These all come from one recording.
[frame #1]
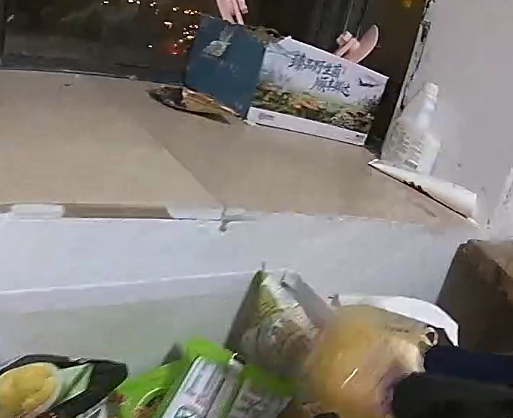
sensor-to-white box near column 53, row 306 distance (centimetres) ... 24
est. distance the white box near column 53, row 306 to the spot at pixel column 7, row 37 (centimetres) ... 66
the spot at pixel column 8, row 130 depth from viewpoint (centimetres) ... 41
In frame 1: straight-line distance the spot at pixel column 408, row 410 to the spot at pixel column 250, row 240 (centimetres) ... 29
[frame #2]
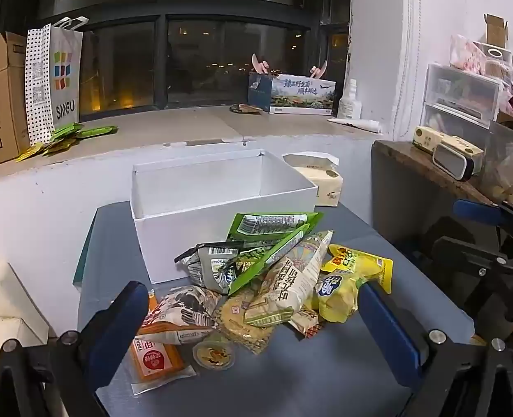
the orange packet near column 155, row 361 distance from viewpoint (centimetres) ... 23
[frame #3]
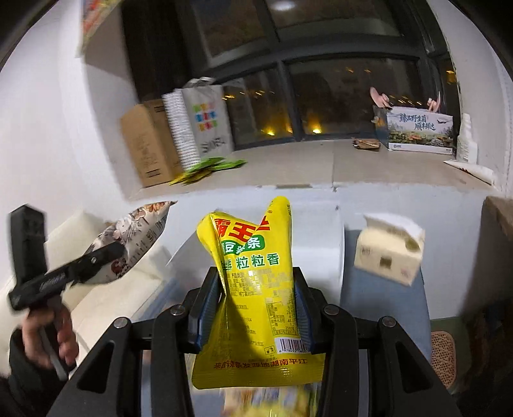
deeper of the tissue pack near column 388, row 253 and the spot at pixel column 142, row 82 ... spot at pixel column 142, row 82
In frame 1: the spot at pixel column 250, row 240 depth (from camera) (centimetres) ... 42
